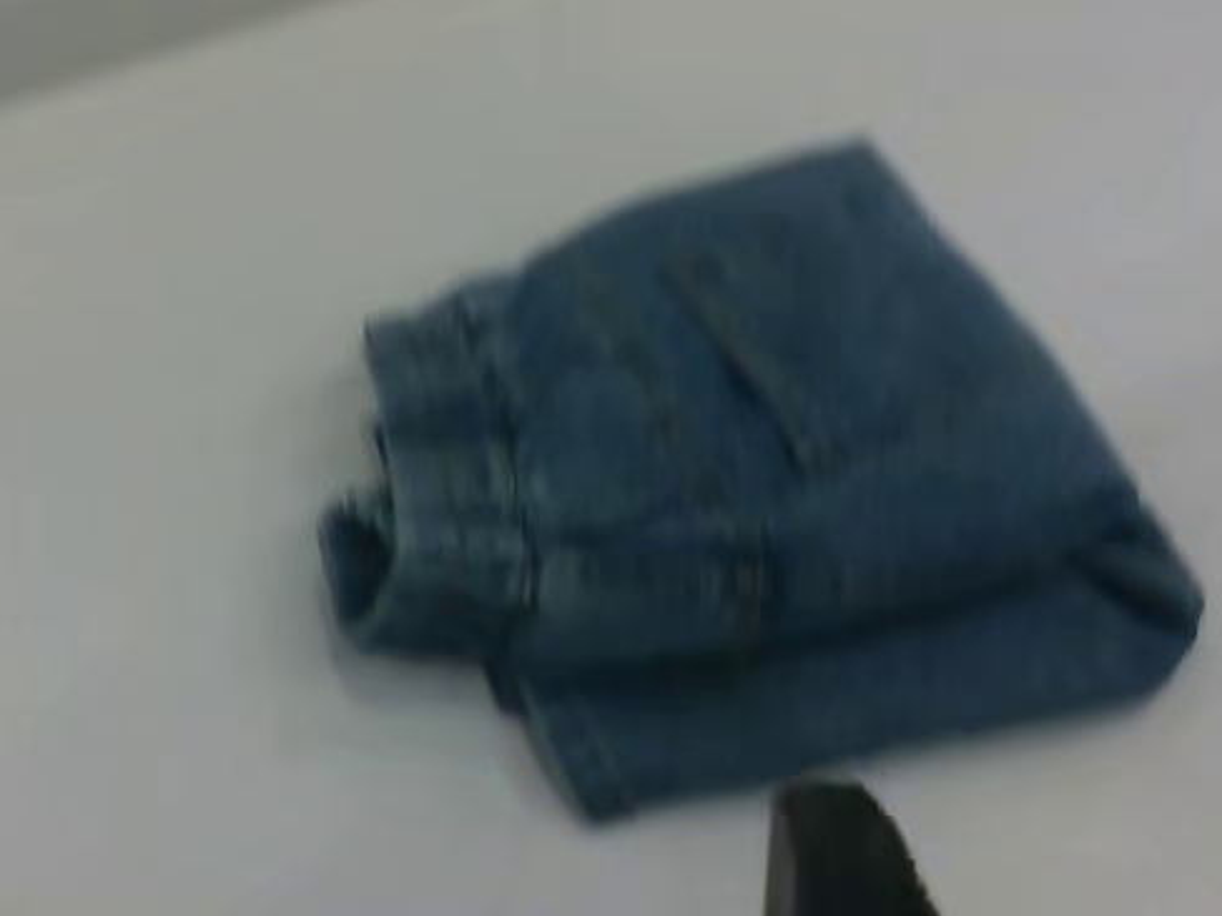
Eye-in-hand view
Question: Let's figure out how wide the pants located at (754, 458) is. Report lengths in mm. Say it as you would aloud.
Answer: two hundred seventy millimetres

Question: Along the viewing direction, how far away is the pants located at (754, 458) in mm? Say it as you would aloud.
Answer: five hundred seventeen millimetres

